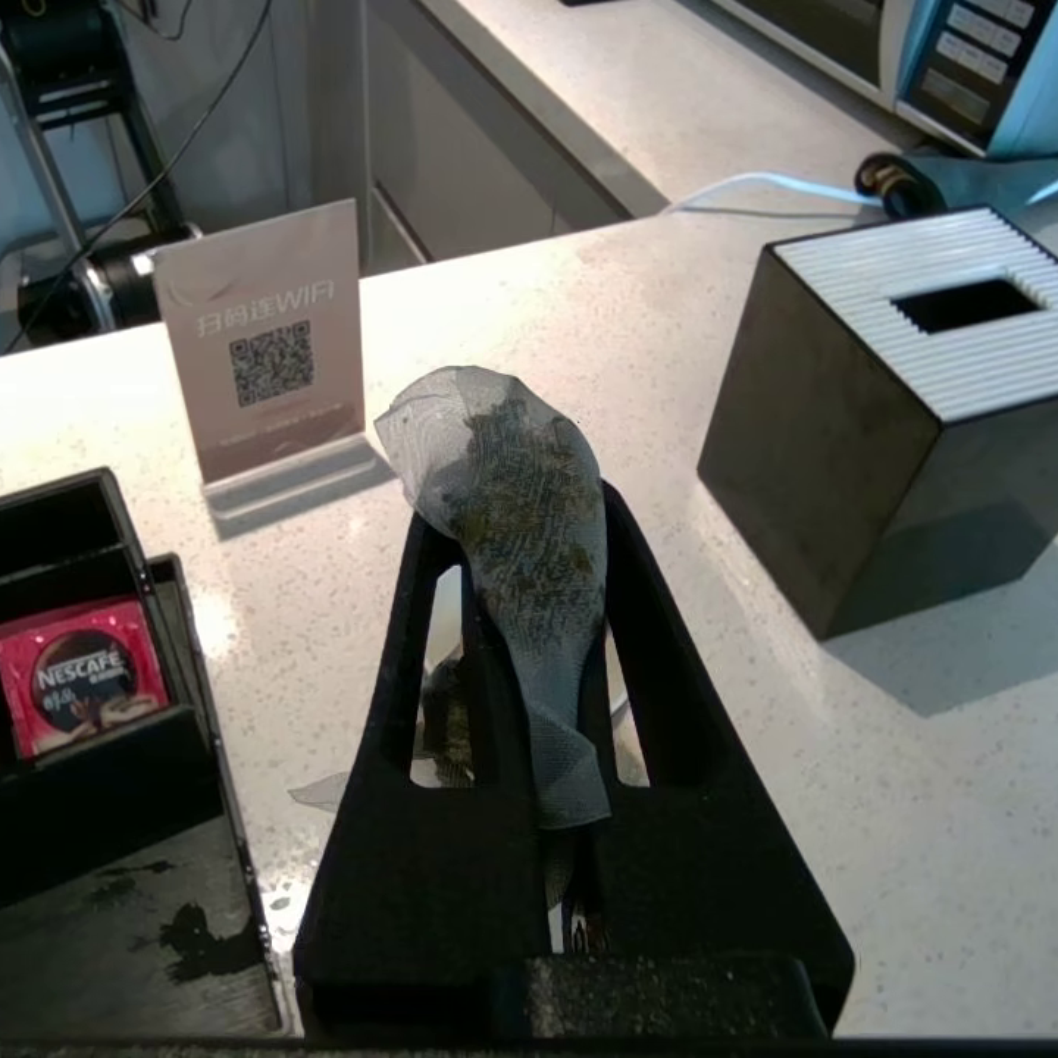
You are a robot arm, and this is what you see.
> Work out how far the red packet is from the camera's viewpoint.
Its depth is about 41.4 cm.
> How wide is the standing card where the fingers would close on it?
The standing card: about 9.7 cm.
